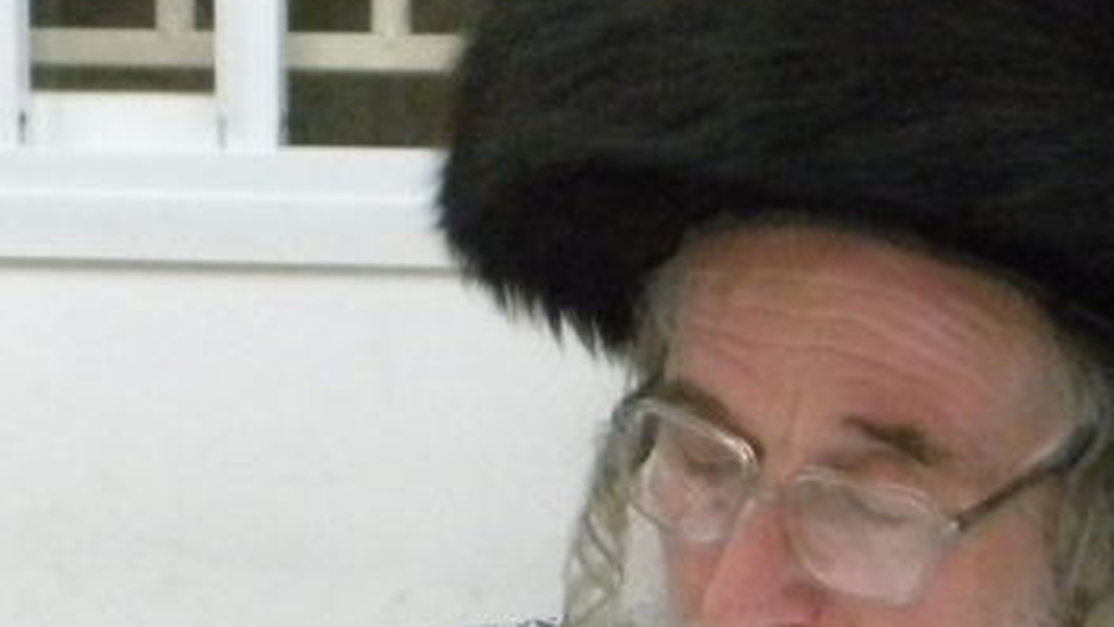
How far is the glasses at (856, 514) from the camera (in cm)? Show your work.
Edge pixels: (619, 411), (1097, 452)
True size ≈ 17.4 cm
Size in the image = √((1097 − 619)² + (452 − 411)²) = 480 px
Focal length ≈ 6270 px
Distance from the camera = focal length × true size ÷ size in the image = 6270 × 17.4 ÷ 480 = 227.3 cm
